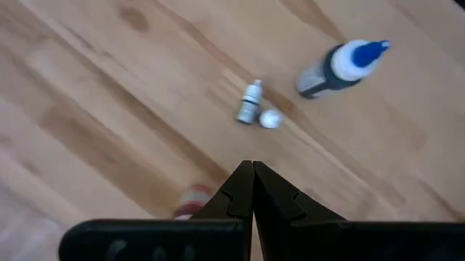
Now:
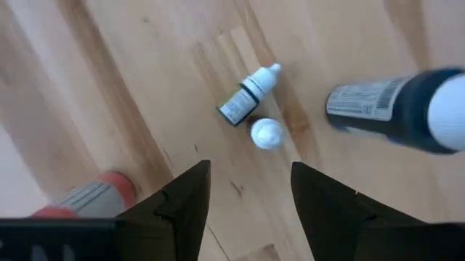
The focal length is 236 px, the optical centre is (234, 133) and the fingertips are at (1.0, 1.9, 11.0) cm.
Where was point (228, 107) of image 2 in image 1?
[242, 115]
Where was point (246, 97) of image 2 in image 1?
[249, 105]
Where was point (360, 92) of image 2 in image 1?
[308, 73]
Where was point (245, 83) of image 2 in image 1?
[245, 98]
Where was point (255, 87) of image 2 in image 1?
[251, 97]
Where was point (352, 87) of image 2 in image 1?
[304, 72]
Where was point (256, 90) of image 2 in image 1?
[252, 99]
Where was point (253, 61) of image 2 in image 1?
[242, 84]
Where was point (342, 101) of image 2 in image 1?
[303, 81]
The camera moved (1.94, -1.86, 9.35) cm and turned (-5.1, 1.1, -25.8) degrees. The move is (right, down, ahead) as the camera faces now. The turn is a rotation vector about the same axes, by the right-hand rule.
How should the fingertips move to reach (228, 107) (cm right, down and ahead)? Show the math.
In image 1: (242, 115)
Lens distortion: small
Without the rotation = (242, 115) rotated by (5.1, -1.1, 25.8) degrees = (249, 99)
Disparity in x = 249 - 228 = 21 px
Pixels from centre = 249 - 234 = 15 px
Depth = (focal length * move right - pixels from centre * move ahead) / disparity = (236 * 1.94 - 15 * 9.35) / 21 = (457.84 - 140.25) / 21 = 317.59 / 21 = 15.1 cm
Right of the camera = (x - centre x) * depth / focal length = (228 - 234) * 15.1 / 236 = -0.4 cm
Down from the camera = (y - centre y) * depth / focal length = (107 - 133) * 15.1 / 236 = -1.7 cm
From the fingertips = (right, down, depth) - fingertips = (-0.4, -1.7, 15.1) - (1.0, 1.9, 11.0) = (-1.4, -3.6, 4.1) cm
Between the fingers? no
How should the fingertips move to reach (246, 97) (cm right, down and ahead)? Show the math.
In image 1: (249, 105)
Lens distortion: small
Without the rotation = (249, 105) rotated by (5.1, -1.1, 25.8) degrees = (260, 93)
Disparity in x = 260 - 246 = 14 px
Pixels from centre = 260 - 234 = 26 px
Depth = (focal length * move right - pixels from centre * move ahead) / disparity = (236 * 1.94 - 26 * 9.35) / 14 = (457.84 - 243.1) / 14 = 214.74 / 14 = 15.3 cm
Right of the camera = (x - centre x) * depth / focal length = (246 - 234) * 15.3 / 236 = 0.8 cm
Down from the camera = (y - centre y) * depth / focal length = (97 - 133) * 15.3 / 236 = -2.3 cm
From the fingertips = (right, down, depth) - fingertips = (0.8, -2.3, 15.3) - (1.0, 1.9, 11.0) = (-0.2, -4.2, 4.3) cm
Between the fingers? no
